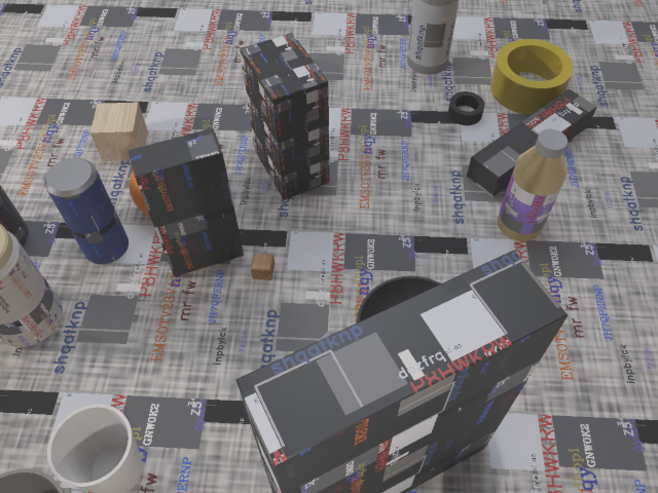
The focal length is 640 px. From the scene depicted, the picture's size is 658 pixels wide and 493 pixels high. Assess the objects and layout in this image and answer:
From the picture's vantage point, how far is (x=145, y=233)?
0.781 meters

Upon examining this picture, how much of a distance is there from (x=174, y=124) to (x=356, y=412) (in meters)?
0.627

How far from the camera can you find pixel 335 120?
2.916 feet

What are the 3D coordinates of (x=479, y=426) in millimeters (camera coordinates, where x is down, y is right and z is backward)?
(151, 126, -533)

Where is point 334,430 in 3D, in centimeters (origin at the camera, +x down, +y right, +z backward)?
(10.4, 0.3, -36.0)

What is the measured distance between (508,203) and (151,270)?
424 mm

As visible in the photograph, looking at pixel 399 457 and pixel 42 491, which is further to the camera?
pixel 42 491

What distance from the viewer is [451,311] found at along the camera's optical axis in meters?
0.403

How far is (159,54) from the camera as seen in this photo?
3.187 ft

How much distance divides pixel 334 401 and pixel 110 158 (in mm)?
594

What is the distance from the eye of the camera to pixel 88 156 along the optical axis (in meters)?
0.854

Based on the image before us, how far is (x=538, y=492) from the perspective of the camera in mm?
604

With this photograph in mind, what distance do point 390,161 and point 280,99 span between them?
0.220 m

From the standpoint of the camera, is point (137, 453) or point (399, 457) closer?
point (399, 457)

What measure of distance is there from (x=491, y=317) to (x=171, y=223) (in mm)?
385

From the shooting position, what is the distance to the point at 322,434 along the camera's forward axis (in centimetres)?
35.9

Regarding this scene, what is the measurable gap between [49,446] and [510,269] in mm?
415

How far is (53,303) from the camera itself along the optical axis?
2.264 ft

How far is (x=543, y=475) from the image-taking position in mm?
614

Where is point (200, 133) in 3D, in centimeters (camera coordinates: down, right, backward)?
(-11.2, -12.6, -63.0)
